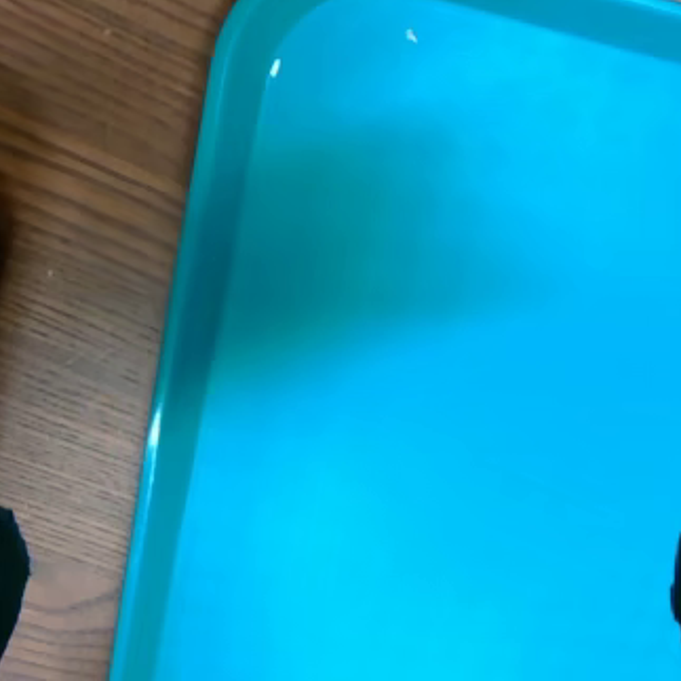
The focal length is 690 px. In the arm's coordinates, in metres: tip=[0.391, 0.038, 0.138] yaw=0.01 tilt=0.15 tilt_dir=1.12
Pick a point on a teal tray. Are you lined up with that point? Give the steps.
Teal tray: pixel (599, 298)
Spot straight below the gripper: (321, 270)
Offset right in the image ~ 0.097 m
Offset up in the image ~ -0.011 m
Image right, in the arm's axes = (cos(yaw), sin(yaw)) = (cos(0.01), sin(0.01)) = (1.000, 0.010)
Image up, in the arm's axes = (-sin(yaw), cos(yaw)) = (-0.010, 1.000)
Move = offset right * image right + offset up * image up = 0.097 * (1.000, 0.010) + (-0.011) * (-0.010, 1.000) = (0.097, -0.010) m
New position = tip + move = (0.391, 0.038) + (0.097, -0.010) = (0.488, 0.028) m
Distance to move = sqrt(0.097**2 + (-0.010)**2) = 0.098 m
Lined up (within 0.02 m)? 0.098 >= 0.02, so no
